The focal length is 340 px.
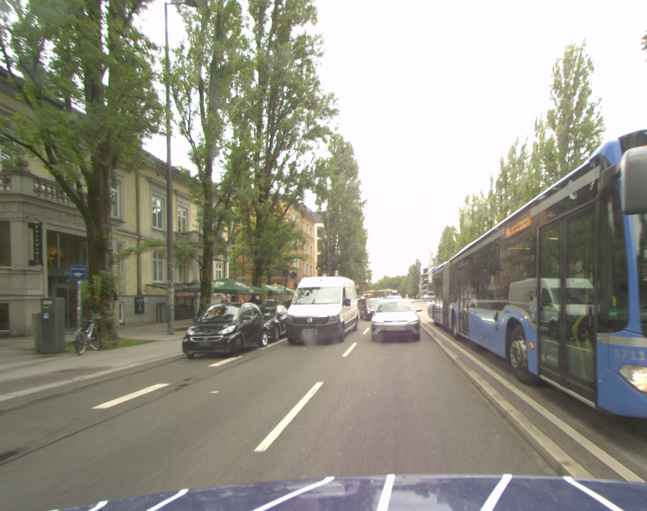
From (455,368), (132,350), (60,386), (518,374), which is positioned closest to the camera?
(518,374)

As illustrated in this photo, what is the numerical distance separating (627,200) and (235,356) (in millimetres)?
9391

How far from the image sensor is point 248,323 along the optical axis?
1054cm

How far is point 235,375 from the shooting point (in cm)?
818

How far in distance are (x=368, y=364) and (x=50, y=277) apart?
1530 cm

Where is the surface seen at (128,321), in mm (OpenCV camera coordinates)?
(-11428, 4186, 23292)

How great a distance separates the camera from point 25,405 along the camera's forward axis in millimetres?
6650

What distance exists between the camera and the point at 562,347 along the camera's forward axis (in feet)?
12.1

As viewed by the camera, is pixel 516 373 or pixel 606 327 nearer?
pixel 606 327

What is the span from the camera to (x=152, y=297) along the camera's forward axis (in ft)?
83.2

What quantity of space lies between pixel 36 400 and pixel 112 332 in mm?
6482

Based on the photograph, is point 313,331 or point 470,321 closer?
point 470,321

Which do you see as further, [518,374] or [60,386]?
[60,386]

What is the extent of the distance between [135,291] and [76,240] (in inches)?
181

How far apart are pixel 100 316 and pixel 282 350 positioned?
6.13 meters

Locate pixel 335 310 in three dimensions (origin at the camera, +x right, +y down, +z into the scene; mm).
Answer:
(483, 1957, 12273)

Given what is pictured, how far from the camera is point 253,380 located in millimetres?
7567

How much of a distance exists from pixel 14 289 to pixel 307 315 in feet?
39.5

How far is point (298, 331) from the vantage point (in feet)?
39.5

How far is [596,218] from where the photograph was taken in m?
2.69

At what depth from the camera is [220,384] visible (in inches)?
289

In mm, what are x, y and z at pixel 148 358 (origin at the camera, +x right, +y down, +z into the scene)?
(-4982, 3081, 10977)

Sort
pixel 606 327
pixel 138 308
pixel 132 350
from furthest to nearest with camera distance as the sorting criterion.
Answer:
1. pixel 138 308
2. pixel 132 350
3. pixel 606 327
